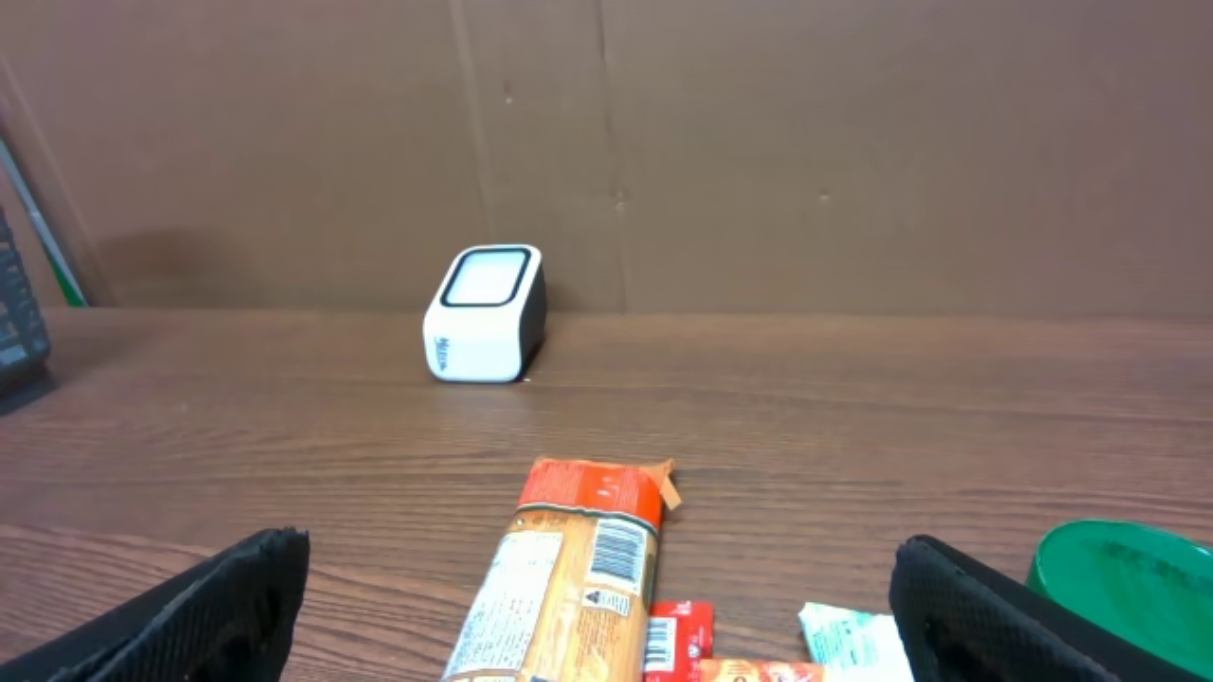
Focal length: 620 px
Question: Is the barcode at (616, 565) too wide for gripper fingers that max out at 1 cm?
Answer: Yes

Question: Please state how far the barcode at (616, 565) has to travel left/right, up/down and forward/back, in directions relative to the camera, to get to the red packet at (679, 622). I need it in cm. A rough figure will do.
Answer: 3 cm right, then 2 cm down, then 1 cm back

